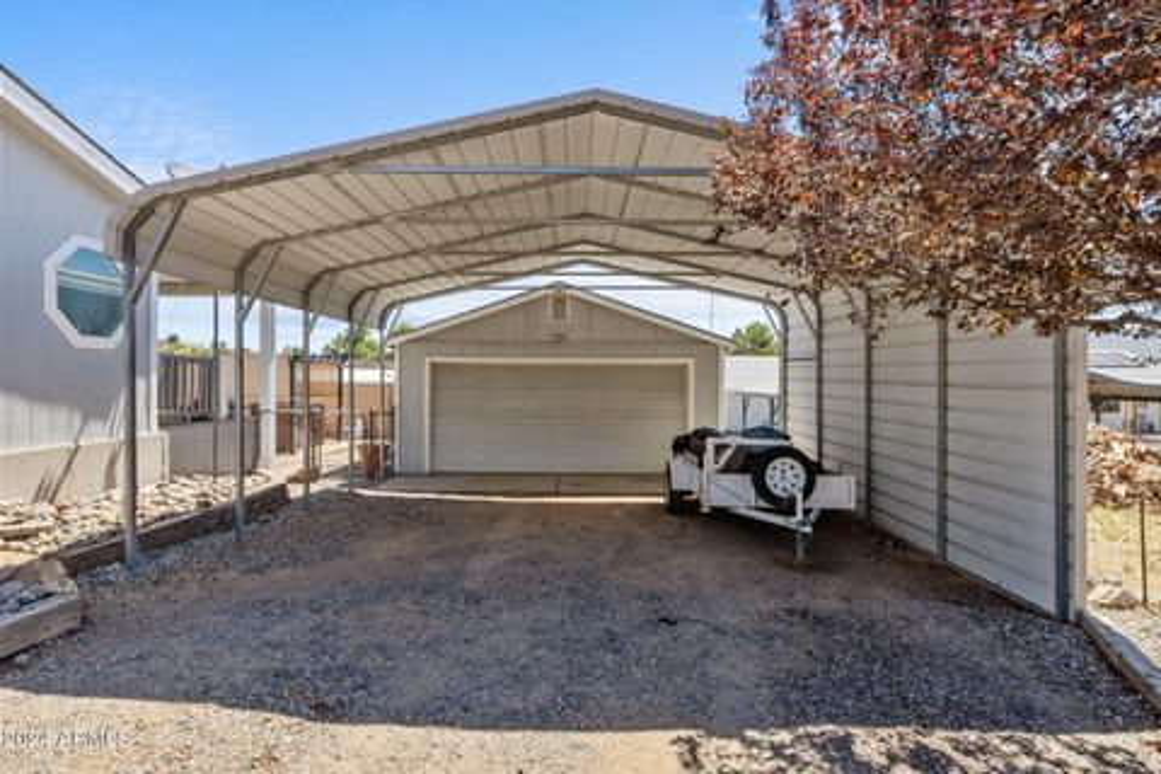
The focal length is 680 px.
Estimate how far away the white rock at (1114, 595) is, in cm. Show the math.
Opposite edges: (1087, 594), (1140, 598)
True size: about 39.1 cm
Size in pixels = sqrt((1140 - 1087)^2 + (598 - 594)^2) = 53 px
Depth = focal length * true size / size in pixels = 680 * 39.1 / 53 = 501.7 cm
